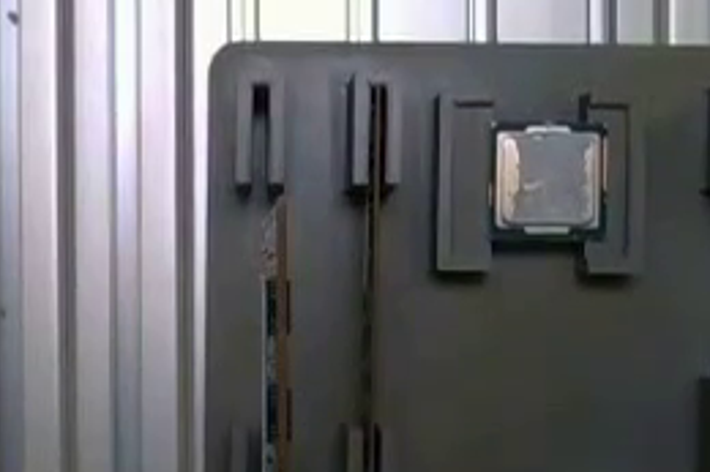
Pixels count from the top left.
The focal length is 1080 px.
Quick check: width of the square silver chip @ [544, 165] in cm? Tell me briefly.
=> To grasp the square silver chip @ [544, 165], the gripper must open about 3.3 cm.
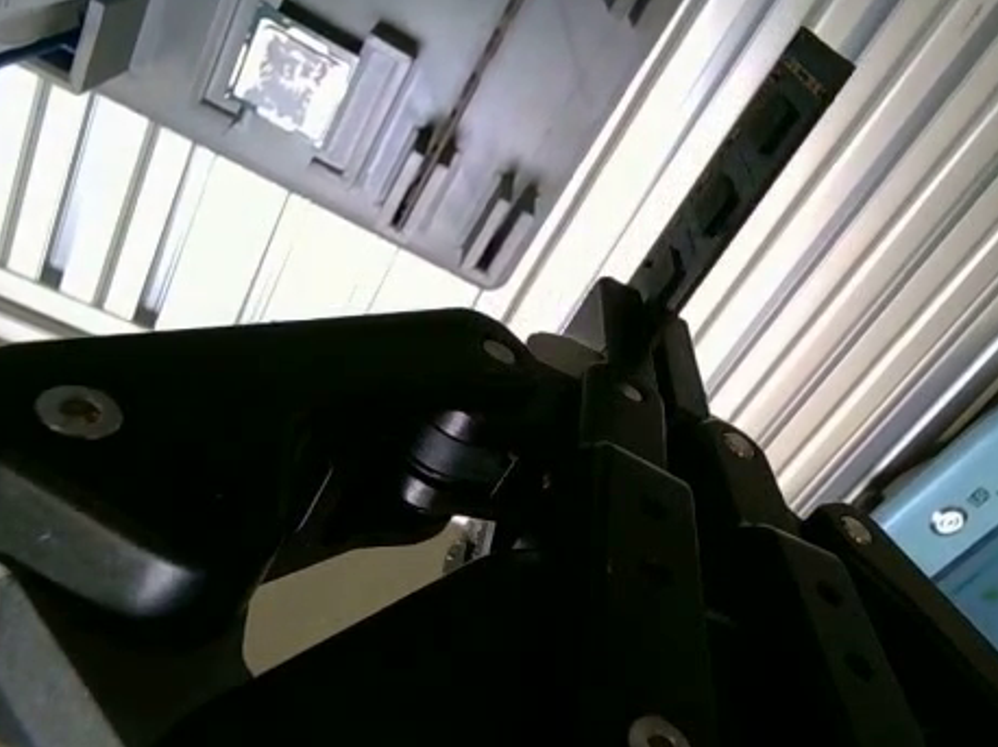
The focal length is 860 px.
Quick check: width of the small square silver CPU chip @ [293, 77] in cm? Tell me briefly.
=> To grasp the small square silver CPU chip @ [293, 77], the gripper must open about 3.7 cm.
